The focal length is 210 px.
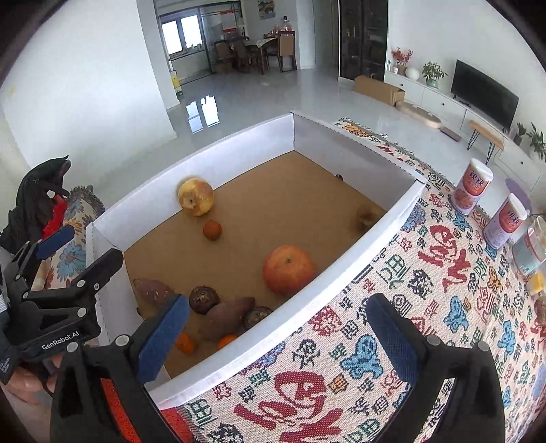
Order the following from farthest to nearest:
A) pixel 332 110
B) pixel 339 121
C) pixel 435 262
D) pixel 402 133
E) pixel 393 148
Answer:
pixel 332 110 > pixel 402 133 > pixel 339 121 > pixel 393 148 > pixel 435 262

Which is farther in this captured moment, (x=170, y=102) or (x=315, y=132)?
(x=170, y=102)

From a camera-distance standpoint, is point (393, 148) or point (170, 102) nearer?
point (393, 148)

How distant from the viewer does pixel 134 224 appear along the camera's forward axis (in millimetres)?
327

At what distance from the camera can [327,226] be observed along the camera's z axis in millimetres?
341

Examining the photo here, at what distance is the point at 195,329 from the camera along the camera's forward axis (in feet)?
0.839

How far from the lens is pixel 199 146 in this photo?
1602mm

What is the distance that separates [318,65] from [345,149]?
4341 mm

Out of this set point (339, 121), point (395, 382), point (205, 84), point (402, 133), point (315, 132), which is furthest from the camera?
point (205, 84)

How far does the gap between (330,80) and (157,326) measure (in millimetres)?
3652

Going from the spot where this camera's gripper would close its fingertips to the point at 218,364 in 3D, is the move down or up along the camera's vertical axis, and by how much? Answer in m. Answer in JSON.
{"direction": "down", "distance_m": 0.075}

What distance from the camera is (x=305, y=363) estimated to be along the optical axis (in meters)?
0.227

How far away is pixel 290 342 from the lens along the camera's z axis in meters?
0.245

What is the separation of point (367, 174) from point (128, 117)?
1872 millimetres

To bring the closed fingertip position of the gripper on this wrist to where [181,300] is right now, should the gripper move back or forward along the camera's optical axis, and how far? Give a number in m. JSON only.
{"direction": "back", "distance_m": 0.030}

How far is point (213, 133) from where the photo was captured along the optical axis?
171.8cm

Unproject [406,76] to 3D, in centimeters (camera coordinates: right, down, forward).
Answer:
(166.8, -202.6, 171.4)

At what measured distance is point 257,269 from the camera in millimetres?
306

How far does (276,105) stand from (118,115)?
161.8 centimetres

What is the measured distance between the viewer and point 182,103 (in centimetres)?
252.2

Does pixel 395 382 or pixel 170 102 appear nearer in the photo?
pixel 395 382

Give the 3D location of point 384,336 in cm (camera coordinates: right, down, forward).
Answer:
(5.2, 4.9, 8.3)

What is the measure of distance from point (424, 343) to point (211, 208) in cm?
38.5

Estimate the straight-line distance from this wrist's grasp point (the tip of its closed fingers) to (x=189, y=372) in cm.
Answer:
11.7

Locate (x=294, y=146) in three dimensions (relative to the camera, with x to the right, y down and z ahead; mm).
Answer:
(43, -210, 466)

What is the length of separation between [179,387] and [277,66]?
4.546 m

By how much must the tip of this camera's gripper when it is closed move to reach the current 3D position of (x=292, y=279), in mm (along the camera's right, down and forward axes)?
(18, 15, 109)
